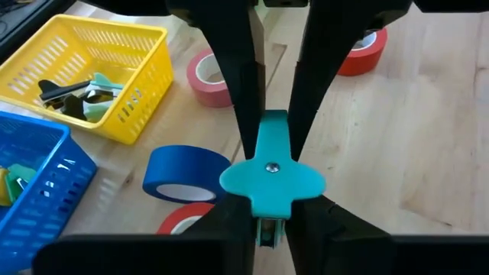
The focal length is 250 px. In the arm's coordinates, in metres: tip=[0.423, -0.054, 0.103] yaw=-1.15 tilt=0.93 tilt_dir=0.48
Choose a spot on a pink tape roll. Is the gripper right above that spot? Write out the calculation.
Pink tape roll: pixel (211, 92)
Going straight down, the gripper lands at: (269, 182)
Offset right in the picture ≈ -0.048 m
Offset up in the picture ≈ 0.117 m
Picture right, in the arm's axes = (cos(yaw), sin(yaw)) = (cos(-1.15), sin(-1.15)) = (0.408, -0.913)
Picture up, in the arm's axes = (-sin(yaw), cos(yaw)) = (0.913, 0.408)
Move = offset right · picture right + offset up · picture up = -0.048 · (0.408, -0.913) + 0.117 · (0.913, 0.408) = (0.087, 0.092) m
New position = tip + move = (0.423, -0.054) + (0.087, 0.092) = (0.510, 0.038) m
Length of the move = √(0.087² + 0.092²) = 0.127 m
Lined up (within 0.02 m)? 0.127 ≥ 0.02, so no
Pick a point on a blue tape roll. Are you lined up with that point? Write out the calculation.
Blue tape roll: pixel (186, 167)
Going straight down, the gripper lands at: (269, 182)
Offset right in the picture ≈ -0.052 m
Offset up in the picture ≈ 0.026 m
Picture right, in the arm's axes = (cos(yaw), sin(yaw)) = (cos(-1.15), sin(-1.15)) = (0.408, -0.913)
Picture up, in the arm's axes = (-sin(yaw), cos(yaw)) = (0.913, 0.408)
Move = offset right · picture right + offset up · picture up = -0.052 · (0.408, -0.913) + 0.026 · (0.913, 0.408) = (0.003, 0.058) m
New position = tip + move = (0.423, -0.054) + (0.003, 0.058) = (0.426, 0.004) m
Length of the move = √(0.003² + 0.058²) = 0.058 m
Lined up (within 0.02 m)? 0.058 ≥ 0.02, so no
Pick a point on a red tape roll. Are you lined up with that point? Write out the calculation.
Red tape roll: pixel (361, 62)
Going straight down, the gripper lands at: (269, 182)
Offset right in the picture ≈ 0.091 m
Offset up in the picture ≈ 0.140 m
Picture right, in the arm's axes = (cos(yaw), sin(yaw)) = (cos(-1.15), sin(-1.15)) = (0.408, -0.913)
Picture up, in the arm's axes = (-sin(yaw), cos(yaw)) = (0.913, 0.408)
Move = offset right · picture right + offset up · picture up = 0.091 · (0.408, -0.913) + 0.140 · (0.913, 0.408) = (0.165, -0.026) m
New position = tip + move = (0.423, -0.054) + (0.165, -0.026) = (0.588, -0.080) m
Length of the move = √(0.165² + (-0.026)²) = 0.167 m
Lined up (within 0.02 m)? 0.167 ≥ 0.02, so no
